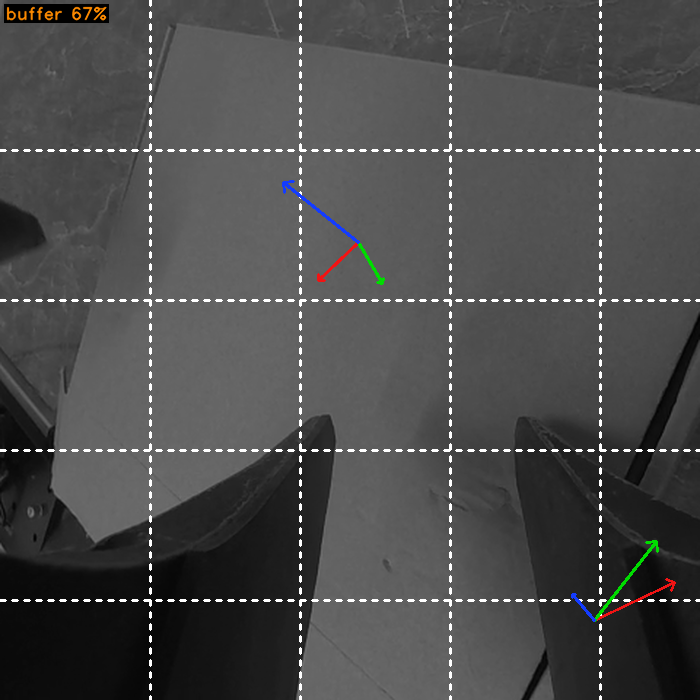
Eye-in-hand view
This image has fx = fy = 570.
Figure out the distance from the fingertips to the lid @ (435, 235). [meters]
0.060 m
